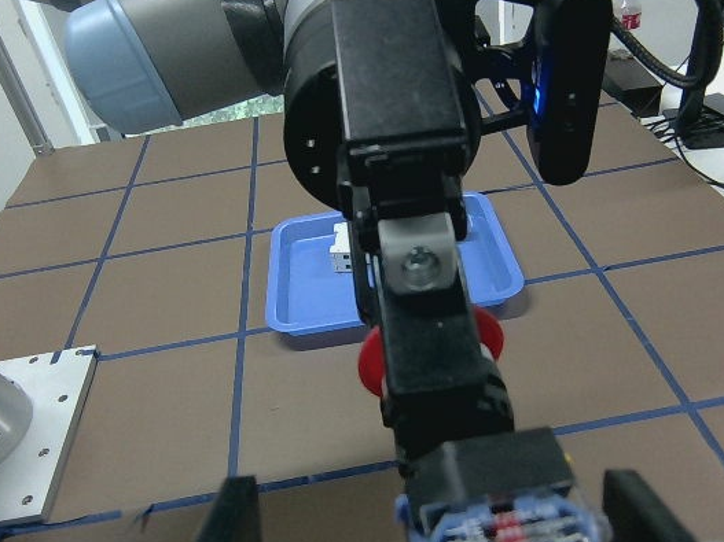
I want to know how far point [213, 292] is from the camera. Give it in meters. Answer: It's roughly 0.928 m from the lens.
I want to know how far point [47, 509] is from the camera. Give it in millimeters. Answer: Approximately 668 mm.
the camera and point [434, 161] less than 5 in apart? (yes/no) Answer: No.
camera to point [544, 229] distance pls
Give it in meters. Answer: Around 0.928 m.
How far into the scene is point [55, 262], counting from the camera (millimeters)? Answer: Roughly 1058 mm from the viewpoint.
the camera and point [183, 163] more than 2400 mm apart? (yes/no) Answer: No.
